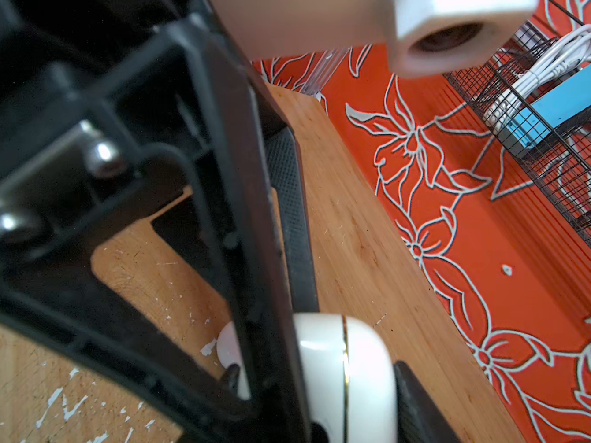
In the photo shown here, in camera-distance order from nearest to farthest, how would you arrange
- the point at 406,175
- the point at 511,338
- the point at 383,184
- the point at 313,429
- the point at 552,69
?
the point at 313,429
the point at 552,69
the point at 511,338
the point at 406,175
the point at 383,184

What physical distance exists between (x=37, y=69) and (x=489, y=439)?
2.097 ft

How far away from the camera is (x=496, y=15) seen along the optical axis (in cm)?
6.3

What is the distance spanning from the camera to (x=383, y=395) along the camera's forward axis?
7.7cm

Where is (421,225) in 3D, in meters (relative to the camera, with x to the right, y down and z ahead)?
(0.286, 0.008, 0.653)

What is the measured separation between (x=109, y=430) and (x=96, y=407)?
1.8 cm

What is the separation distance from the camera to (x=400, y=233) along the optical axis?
689 millimetres

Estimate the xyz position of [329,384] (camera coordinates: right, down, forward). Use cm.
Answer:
(0.9, 3.9, 7.7)

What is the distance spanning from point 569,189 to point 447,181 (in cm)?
20.0

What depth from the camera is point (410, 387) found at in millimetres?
79

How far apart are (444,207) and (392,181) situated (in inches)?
5.37

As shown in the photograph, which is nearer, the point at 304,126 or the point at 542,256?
the point at 542,256

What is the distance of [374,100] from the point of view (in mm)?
714

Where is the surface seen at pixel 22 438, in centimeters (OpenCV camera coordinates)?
(-17.8, 13.3, 21.4)

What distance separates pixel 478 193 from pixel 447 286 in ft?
0.642

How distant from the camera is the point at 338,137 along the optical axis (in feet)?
2.462

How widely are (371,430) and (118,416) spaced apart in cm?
24.5

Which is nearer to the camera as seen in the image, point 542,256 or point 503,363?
point 542,256

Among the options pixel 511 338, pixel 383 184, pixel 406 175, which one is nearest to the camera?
pixel 511 338

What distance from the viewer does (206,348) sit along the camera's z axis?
1.003 ft

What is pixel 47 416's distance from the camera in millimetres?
225

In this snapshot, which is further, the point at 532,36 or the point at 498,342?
the point at 498,342

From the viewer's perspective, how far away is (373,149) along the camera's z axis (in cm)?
72.4
